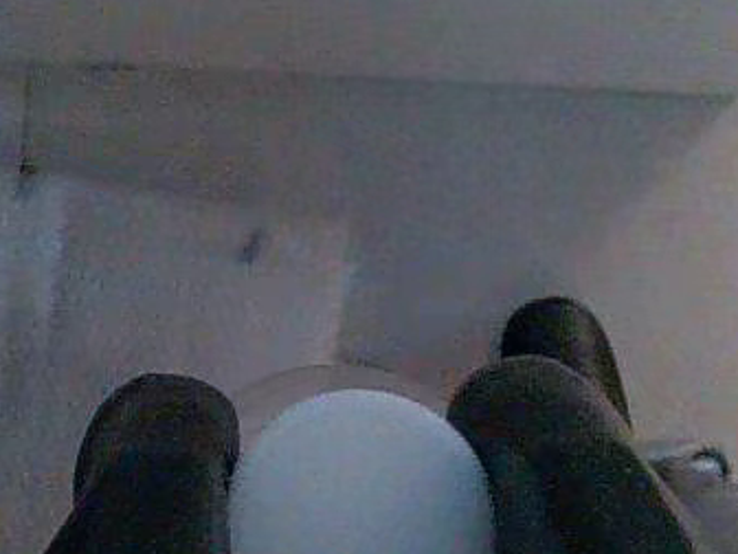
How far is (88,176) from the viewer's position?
616 mm

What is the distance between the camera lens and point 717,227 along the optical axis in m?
0.612

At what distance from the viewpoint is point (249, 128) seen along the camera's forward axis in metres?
0.614

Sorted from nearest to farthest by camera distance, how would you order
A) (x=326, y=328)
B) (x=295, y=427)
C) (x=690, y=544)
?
(x=690, y=544) → (x=295, y=427) → (x=326, y=328)

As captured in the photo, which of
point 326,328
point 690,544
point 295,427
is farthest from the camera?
point 326,328

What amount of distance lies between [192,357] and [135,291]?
0.198 feet

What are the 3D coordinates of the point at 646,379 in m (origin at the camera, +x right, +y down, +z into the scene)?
(0.183, 0.069, 0.609)

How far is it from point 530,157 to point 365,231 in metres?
0.118

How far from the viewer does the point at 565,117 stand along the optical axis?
2.011ft

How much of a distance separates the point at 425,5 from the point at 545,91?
6.82 inches

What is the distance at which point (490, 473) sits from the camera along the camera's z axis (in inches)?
3.43

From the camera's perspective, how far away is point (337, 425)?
8.9cm

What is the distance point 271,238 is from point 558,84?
0.686ft

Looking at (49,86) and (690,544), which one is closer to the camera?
(690,544)

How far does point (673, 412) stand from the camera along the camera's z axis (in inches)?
23.97

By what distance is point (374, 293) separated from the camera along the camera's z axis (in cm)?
60.8

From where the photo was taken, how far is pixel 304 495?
8.6cm

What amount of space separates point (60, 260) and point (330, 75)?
0.732 ft

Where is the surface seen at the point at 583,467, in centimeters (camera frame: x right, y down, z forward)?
(1.9, 1.7, 8.0)

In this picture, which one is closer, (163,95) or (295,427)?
(295,427)

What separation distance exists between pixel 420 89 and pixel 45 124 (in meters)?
0.258

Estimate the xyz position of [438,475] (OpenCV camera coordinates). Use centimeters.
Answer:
(0.7, 1.9, 8.7)
